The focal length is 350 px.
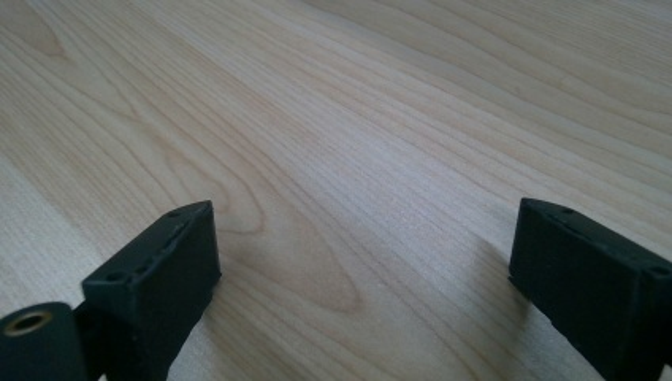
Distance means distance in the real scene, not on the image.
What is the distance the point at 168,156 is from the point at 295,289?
0.064 meters

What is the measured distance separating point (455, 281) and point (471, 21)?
0.118m

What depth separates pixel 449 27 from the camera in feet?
0.489

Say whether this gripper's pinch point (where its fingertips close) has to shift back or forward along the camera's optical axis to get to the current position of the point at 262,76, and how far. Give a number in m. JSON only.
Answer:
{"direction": "forward", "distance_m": 0.022}

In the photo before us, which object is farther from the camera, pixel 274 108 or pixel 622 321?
pixel 274 108

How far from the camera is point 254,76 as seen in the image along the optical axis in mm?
134

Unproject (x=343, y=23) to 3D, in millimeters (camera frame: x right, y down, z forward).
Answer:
(4, -74, 150)

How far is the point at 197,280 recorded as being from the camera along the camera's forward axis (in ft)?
0.246

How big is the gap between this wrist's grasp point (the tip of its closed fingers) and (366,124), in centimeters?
3.4

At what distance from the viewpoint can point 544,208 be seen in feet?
0.255

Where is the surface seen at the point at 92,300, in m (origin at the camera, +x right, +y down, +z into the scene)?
(-0.039, 0.018, 0.055)

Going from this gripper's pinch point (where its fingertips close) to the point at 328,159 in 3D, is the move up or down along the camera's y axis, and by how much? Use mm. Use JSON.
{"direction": "up", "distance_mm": 19}

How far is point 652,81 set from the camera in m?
0.134

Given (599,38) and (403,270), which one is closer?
(403,270)

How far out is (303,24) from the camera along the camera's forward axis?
14.9 cm

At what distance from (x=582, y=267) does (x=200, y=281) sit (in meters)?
0.079

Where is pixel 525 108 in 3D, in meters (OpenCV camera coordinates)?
(0.071, -0.031, 0.127)

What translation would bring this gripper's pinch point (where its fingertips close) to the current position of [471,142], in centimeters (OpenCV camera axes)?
(3.9, -2.5, 0.7)

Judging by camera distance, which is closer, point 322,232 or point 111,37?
point 322,232

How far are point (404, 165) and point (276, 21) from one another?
3.53 inches

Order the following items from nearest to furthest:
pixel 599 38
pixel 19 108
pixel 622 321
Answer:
pixel 622 321 < pixel 19 108 < pixel 599 38

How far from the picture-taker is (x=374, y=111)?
4.95 inches

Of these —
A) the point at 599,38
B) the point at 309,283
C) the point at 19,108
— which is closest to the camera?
the point at 309,283

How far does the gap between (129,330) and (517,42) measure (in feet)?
0.546

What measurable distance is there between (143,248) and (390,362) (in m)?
0.064

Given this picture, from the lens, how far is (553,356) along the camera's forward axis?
0.285 feet

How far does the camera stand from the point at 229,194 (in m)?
0.109
